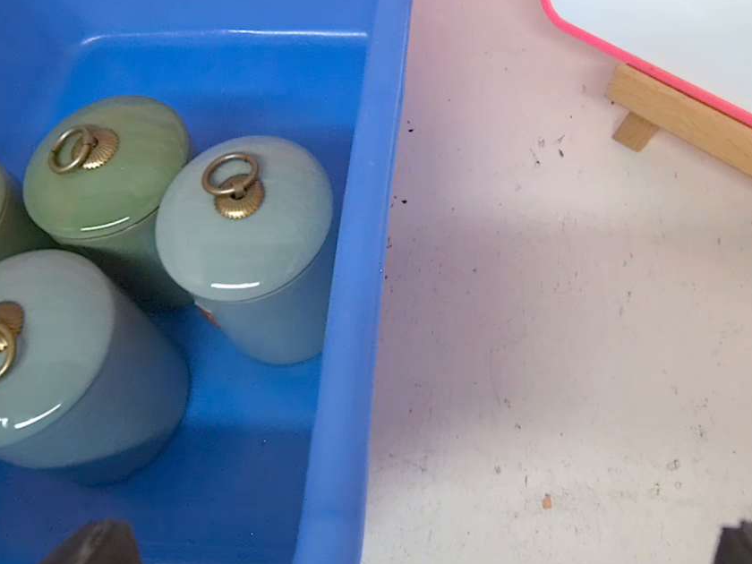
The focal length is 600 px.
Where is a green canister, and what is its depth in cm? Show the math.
Location: (103, 166)
Edge pixels: (25, 201), (159, 203)
Apparent size = √((159 - 25)² + (203 - 201)²) = 134 px
True size ≈ 6.3 cm
Distance from the camera = focal length × true size / apparent size = 600 × 6.3 / 134 = 28.2 cm
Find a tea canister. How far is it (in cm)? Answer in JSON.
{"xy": [49, 375], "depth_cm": 23.7}
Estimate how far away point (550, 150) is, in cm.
39.1
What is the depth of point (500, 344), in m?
0.328
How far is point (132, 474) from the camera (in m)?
0.301
